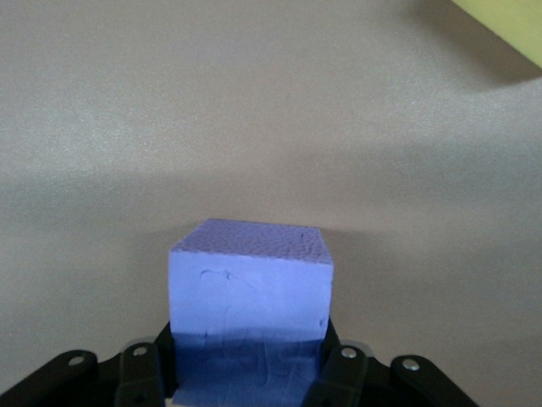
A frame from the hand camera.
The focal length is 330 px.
1. camera distance: the yellow cube at <509, 26> less than the purple block at <250, 288>? Return a boolean.
False
2. Looking at this photo, is the spot at <220, 225> farther from the camera than the spot at <59, 284>? Return a boolean.
False
3. Guess how far the spot at <385, 333> is from the lens. Answer in a sentence.
The z-distance from the camera to the spot at <385, 333> is 18.0 centimeters.
4. In this picture, how far from the camera is the spot at <483, 319>? Answer in a sentence.
As far as I can tell, the spot at <483, 319> is 17.7 centimeters from the camera.
5. What distance separates the spot at <307, 80> from the camera? Answer in a sentence.
Measured from the camera, the spot at <307, 80> is 15.9 centimeters away.
6. How much distance lies between the purple block at <250, 288> and the spot at <59, 284>, point to point? Answer in a sentence.
As the crow flies, the purple block at <250, 288> to the spot at <59, 284> is 13.2 centimeters.
